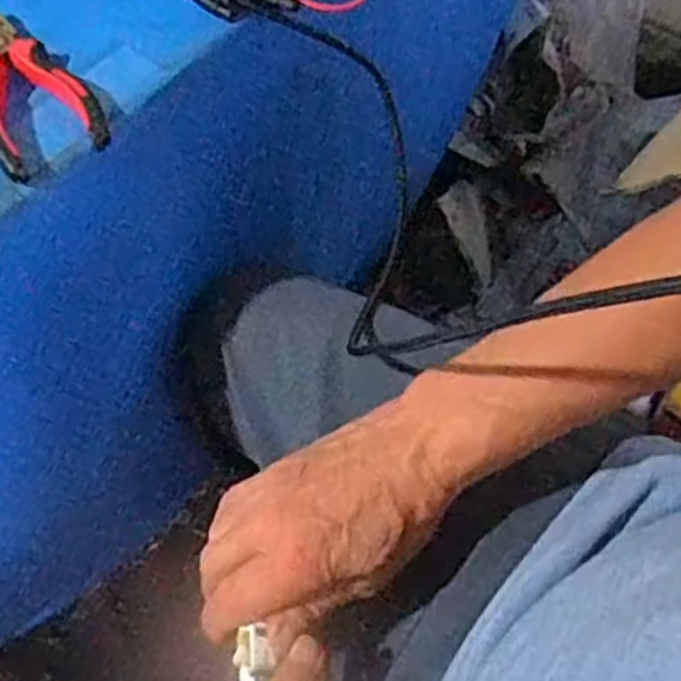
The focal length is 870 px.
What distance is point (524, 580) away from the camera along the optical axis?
405 millimetres

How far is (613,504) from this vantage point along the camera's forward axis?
0.426 metres

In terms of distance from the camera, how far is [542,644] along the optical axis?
352 mm

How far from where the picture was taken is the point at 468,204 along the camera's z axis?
108.6cm

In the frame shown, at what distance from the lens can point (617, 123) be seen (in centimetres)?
102.6

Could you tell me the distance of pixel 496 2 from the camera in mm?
930

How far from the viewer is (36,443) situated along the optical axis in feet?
2.000

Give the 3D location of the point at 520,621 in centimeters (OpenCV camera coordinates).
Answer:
(7.4, 11.6, 37.6)

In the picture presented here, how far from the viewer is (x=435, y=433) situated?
409mm

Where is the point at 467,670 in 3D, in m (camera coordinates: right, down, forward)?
(0.052, 0.135, 0.374)

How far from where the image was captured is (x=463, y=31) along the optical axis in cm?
94.9
